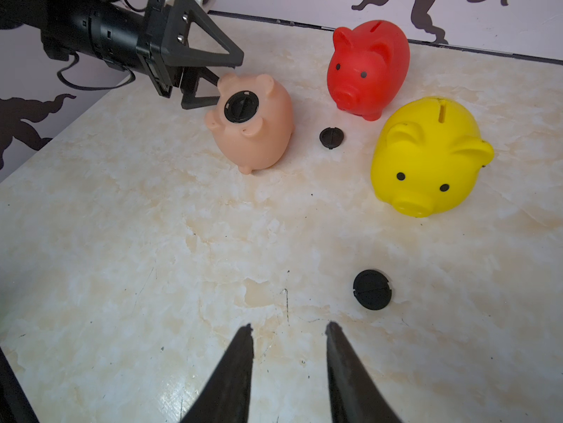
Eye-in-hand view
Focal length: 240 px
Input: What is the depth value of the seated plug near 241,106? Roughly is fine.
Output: Roughly 0.28m from the viewpoint.
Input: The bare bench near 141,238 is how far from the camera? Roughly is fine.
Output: I'd say 0.34m.
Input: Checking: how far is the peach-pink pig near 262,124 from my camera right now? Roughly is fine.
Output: Around 0.27m.
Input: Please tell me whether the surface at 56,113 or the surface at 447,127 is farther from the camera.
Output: Looks like the surface at 56,113.
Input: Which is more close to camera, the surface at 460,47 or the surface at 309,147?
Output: The surface at 309,147 is closer to the camera.
